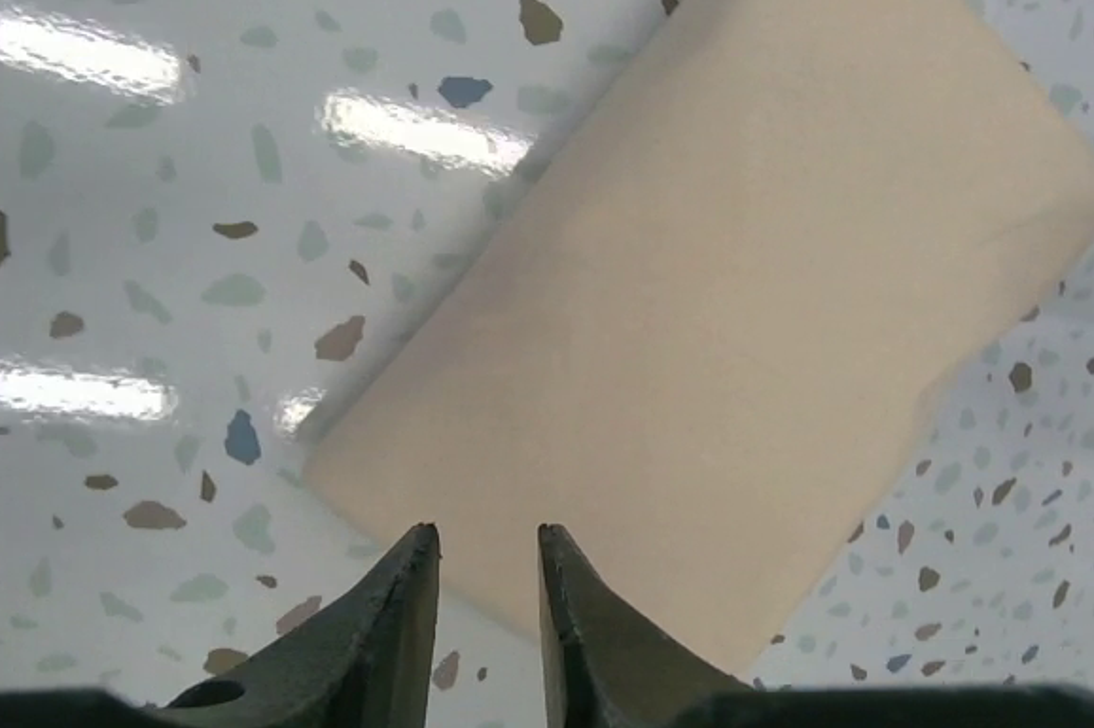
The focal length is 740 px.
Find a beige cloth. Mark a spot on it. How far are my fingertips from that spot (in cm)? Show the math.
Where the fingertips would meet: pixel (489, 532), depth ≈ 14.8 cm
Beige cloth: pixel (742, 320), depth ≈ 28.1 cm
Ahead = object depth - fingertip depth = 28.1 - 14.8 = 13.3 cm
Right of the fingertips ≈ 8.9 cm
Down from the fingertips ≈ -5.9 cm
Distance = sqrt(ahead^2 + right^2 + down^2) = sqrt(13.3^2 + 8.9^2 + (-5.9)^2) = 17.1 cm
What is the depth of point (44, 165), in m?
0.233
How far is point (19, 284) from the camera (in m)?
0.240
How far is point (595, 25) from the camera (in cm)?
27.9
